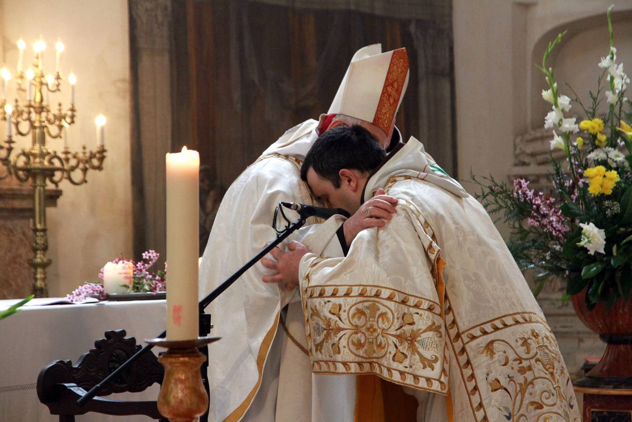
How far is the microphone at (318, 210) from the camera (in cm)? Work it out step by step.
Edges: (279, 208), (349, 217)
Physical span across the line of sight ≈ 16.7 cm
Apparent span = √((349 - 279)² + (217 - 208)²) = 71 px
Focal length ≈ 1440 px
Distance from the camera = focal length · physical span / apparent span = 1440 · 16.7 / 71 = 338.7 cm
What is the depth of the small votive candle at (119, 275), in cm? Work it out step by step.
Edges: (118, 261), (118, 294)
Physical span across the line of sight ≈ 14.1 cm
Apparent span = 294 - 261 = 33 px
Distance from the camera = focal length · physical span / apparent span = 1440 · 14.1 / 33 = 615.3 cm
